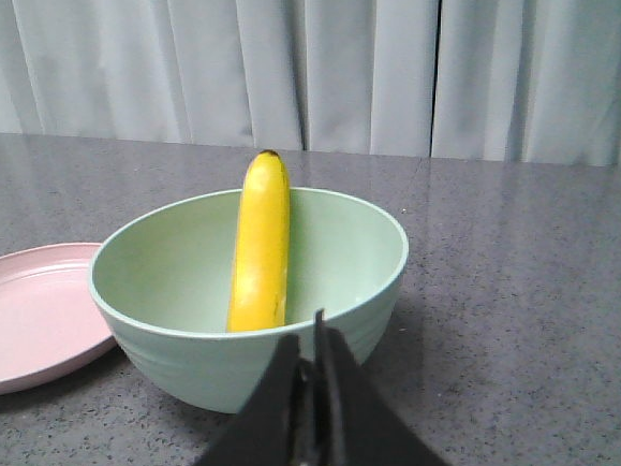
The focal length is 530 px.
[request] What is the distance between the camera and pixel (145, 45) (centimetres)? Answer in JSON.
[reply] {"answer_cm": 85.6}
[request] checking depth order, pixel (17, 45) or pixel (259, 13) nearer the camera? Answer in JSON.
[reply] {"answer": "pixel (259, 13)"}
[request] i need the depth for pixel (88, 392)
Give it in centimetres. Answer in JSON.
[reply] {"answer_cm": 36.3}
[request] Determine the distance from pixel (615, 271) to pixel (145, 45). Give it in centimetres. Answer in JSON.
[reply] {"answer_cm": 73.9}
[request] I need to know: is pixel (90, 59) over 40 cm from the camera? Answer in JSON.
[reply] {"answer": true}
